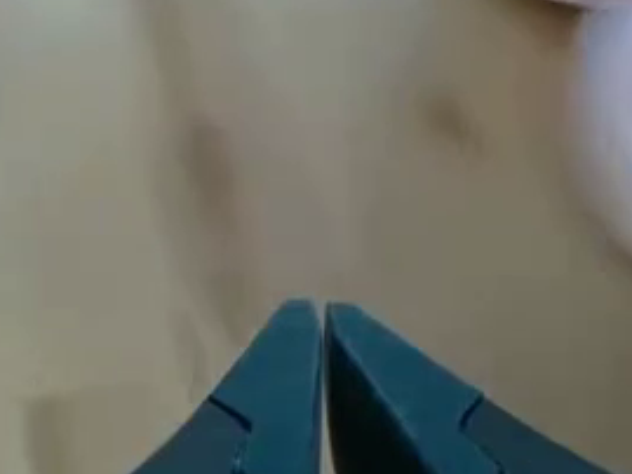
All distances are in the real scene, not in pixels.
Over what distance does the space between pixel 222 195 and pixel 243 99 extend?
1.18 inches

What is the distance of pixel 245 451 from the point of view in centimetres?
6.4

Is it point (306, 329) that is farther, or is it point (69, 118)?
point (69, 118)

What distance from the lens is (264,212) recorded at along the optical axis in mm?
202

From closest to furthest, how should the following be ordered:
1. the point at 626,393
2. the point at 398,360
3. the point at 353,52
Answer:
1. the point at 398,360
2. the point at 626,393
3. the point at 353,52

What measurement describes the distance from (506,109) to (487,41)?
22mm

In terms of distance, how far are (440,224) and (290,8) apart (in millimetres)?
80

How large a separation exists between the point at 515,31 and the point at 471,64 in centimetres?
1.6

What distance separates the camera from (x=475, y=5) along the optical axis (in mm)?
217

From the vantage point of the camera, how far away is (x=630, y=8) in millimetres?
198

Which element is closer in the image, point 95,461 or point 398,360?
point 398,360

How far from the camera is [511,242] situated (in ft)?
0.631

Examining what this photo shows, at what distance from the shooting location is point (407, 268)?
0.632 feet

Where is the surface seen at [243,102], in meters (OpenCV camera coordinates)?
(-0.021, -0.038, 0.214)

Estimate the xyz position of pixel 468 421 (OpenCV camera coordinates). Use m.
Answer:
(0.014, 0.017, 0.072)

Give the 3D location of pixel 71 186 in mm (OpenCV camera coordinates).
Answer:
(-69, -14, 210)

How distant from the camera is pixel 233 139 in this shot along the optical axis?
210 millimetres

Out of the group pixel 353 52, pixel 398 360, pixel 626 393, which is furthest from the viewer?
pixel 353 52

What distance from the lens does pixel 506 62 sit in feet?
0.688

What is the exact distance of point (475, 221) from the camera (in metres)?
0.195

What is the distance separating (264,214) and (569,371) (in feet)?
0.273

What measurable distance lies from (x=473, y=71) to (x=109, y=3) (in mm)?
112

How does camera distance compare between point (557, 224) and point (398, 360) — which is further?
point (557, 224)
